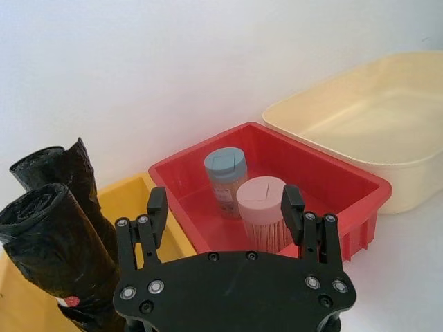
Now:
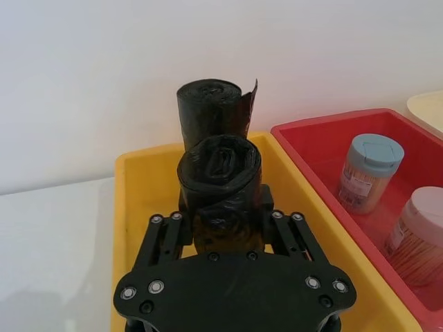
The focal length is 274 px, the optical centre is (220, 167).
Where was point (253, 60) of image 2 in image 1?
[114, 118]
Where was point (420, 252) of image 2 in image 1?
[255, 233]
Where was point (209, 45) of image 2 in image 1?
[68, 118]
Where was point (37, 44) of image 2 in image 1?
out of view
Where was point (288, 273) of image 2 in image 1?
on the gripper
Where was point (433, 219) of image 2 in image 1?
[247, 204]
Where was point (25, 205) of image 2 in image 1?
out of view
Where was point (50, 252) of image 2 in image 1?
out of view
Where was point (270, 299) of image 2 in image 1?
on the gripper
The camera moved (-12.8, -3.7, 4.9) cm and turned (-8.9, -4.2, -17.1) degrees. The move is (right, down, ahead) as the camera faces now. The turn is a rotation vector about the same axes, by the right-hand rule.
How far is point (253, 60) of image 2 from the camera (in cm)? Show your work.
Match in image 1: (114, 118)
Lens distortion: small
Corrected for the turn = (114, 118) rotated by (8.9, 4.2, 17.1) degrees = (157, 47)
Disparity in x = 157 − 253 = -96 px
Pixels from centre = 157 − 220 = -63 px
Depth = (focal length × move right − pixels from centre × move ahead) / disparity = (274 × (-12.8) − (-63) × 4.9) / (-96) = (-3507.2 − (-308.7)) / (-96) = -3198.5 / (-96) = 33.3 cm
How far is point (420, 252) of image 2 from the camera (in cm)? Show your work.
Match in image 1: (255, 233)
Lens distortion: small
Corrected for the turn = (255, 233) rotated by (8.9, 4.2, 17.1) degrees = (260, 200)
Disparity in x = 260 − 420 = -160 px
Pixels from centre = 260 − 220 = 40 px
Depth = (focal length × move right − pixels from centre × move ahead) / disparity = (274 × (-12.8) − 40 × 4.9) / (-160) = (-3507.2 − 196) / (-160) = -3703.2 / (-160) = 23.1 cm
